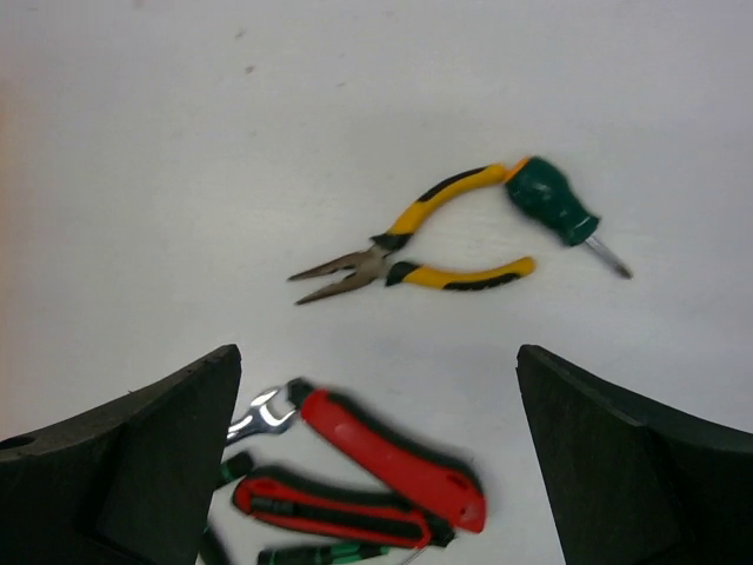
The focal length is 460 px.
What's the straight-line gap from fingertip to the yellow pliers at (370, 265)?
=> About 0.167 metres.
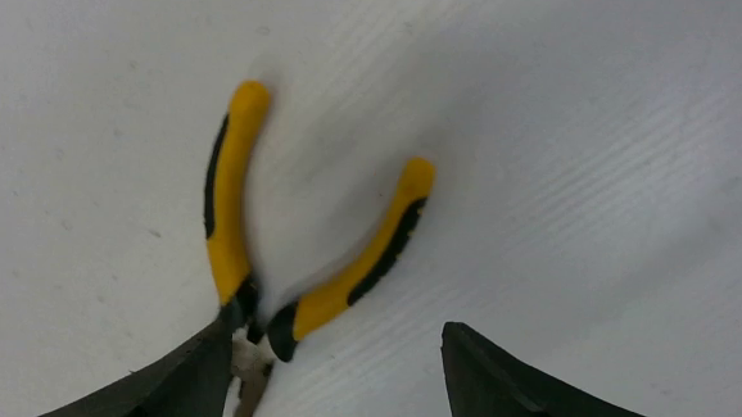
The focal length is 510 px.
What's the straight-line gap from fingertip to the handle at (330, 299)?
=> About 0.046 metres.
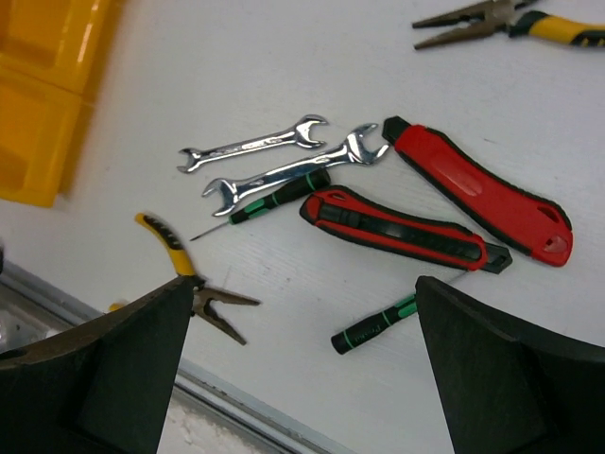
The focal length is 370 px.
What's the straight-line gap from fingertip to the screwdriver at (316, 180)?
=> About 0.164 metres.
